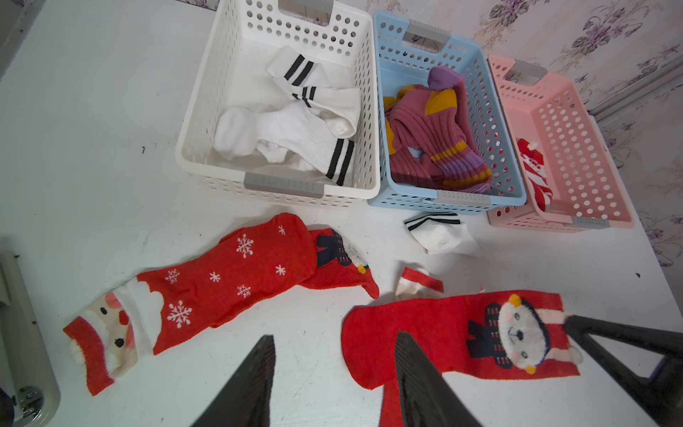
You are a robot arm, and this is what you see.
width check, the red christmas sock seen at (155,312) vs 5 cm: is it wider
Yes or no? yes
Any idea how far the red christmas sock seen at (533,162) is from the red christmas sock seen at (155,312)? Close to 62.6 cm.
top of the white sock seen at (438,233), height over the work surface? Its top is 3.5 cm up.
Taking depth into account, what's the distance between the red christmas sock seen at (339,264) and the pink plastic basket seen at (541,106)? Around 57.3 cm, point to point.
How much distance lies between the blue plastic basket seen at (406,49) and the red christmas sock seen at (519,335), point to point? Just about 43.4 cm.
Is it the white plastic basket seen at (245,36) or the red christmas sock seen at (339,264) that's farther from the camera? The white plastic basket is deeper.
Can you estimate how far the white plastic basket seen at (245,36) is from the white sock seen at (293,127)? Approximately 22.3 cm.
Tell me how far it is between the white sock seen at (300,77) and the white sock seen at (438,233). ~31.6 cm
